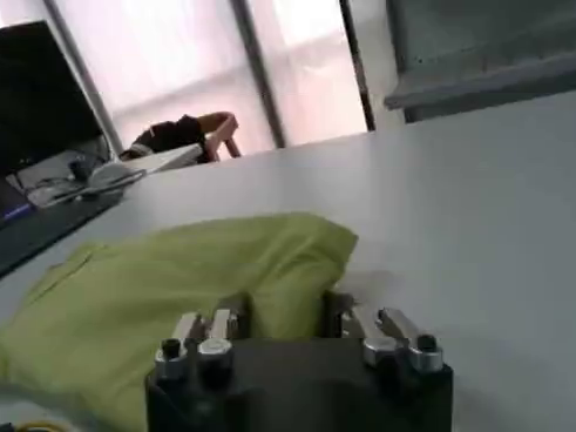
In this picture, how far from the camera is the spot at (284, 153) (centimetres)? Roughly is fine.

61 centimetres or so.

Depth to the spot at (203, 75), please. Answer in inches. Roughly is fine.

Approximately 80 inches.

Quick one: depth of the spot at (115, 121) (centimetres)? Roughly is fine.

Somewhere near 247 centimetres.

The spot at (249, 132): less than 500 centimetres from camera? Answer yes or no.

Yes

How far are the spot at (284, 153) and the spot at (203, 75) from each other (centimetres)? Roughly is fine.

They're about 161 centimetres apart.

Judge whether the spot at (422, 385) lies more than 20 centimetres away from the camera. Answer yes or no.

No

